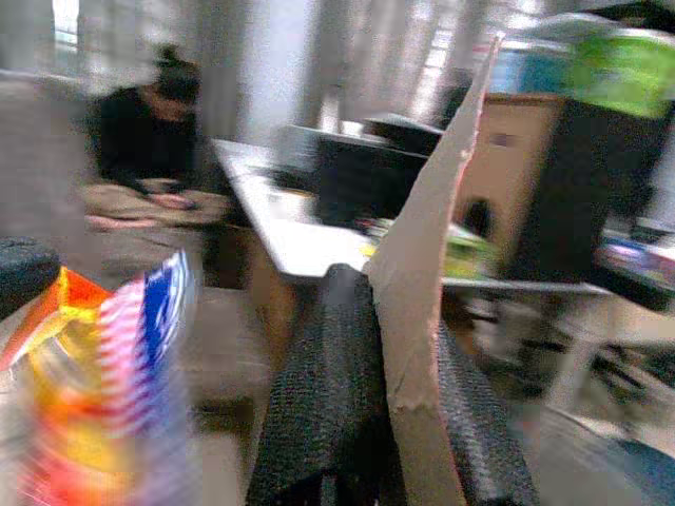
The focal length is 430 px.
Q: Please give distance of the spot at pixel (656, 116) from the spot at pixel (245, 346). (Unit: centimeters) Use a full sentence.
A: The Euclidean distance from the spot at pixel (656, 116) to the spot at pixel (245, 346) measures 103.9 centimeters.
Q: Tell me how far it is between the spot at pixel (659, 248) and the spot at pixel (548, 148). (Unit: centimeters) Use a full sentence.
A: The distance from the spot at pixel (659, 248) to the spot at pixel (548, 148) is 55.3 centimeters.
Q: For the log: distance between the spot at pixel (517, 281) and the spot at pixel (640, 287) in centimeters? Use a full sentence.
A: A straight line from the spot at pixel (517, 281) to the spot at pixel (640, 287) would be 25.7 centimeters long.
Q: Estimate the distance between the camera and the spot at pixel (640, 287). (Unit: centimeters) Use a full sentence.
A: The distance between the lens and the spot at pixel (640, 287) is 89.4 centimeters.
Q: How far is the spot at pixel (656, 116) from me, looking through this camera in centimeters? Use a full sentence.
A: In this image, the depth of the spot at pixel (656, 116) is roughly 90.6 centimeters.
Q: Depth reading at the spot at pixel (548, 148) in centimeters? Use a full sentence.
A: The camera sees the spot at pixel (548, 148) at a depth of 80.7 centimeters.
Q: depth from camera for the spot at pixel (361, 417)
(Unit: centimeters) Use a full sentence.
A: The spot at pixel (361, 417) lies at roughly 5.8 centimeters from the camera.
Q: camera to the spot at pixel (659, 248) distance pls
(Unit: centimeters) Use a full sentence.
A: The spot at pixel (659, 248) sits 109.9 centimeters from the camera.
